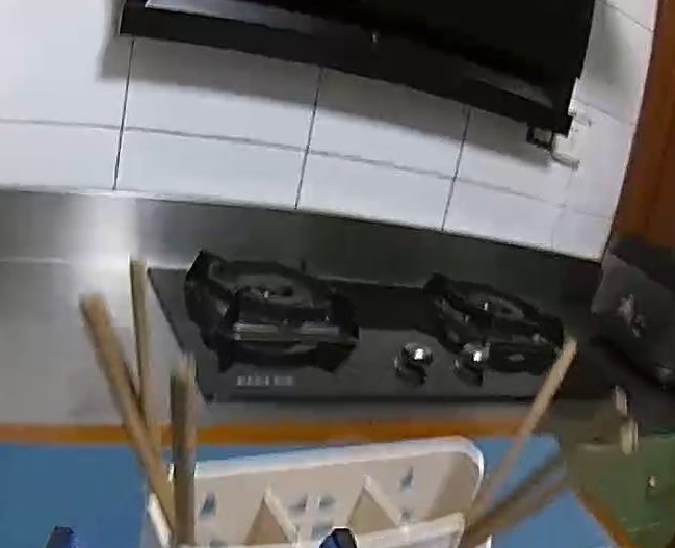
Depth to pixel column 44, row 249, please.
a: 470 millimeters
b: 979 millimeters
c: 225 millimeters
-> b: 979 millimeters
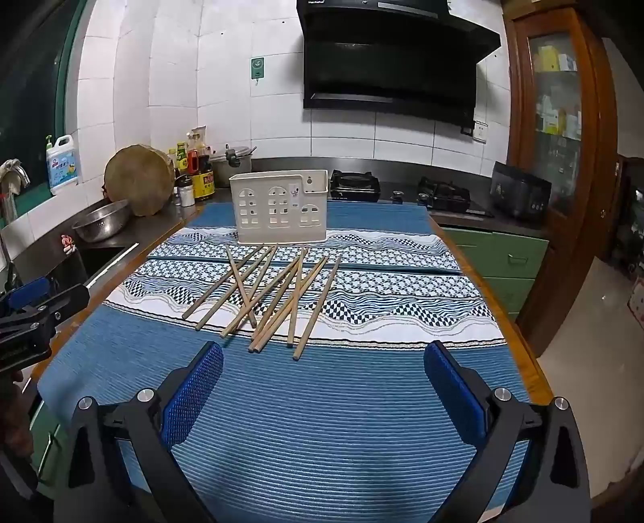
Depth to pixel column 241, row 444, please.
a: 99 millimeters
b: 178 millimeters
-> b: 178 millimeters
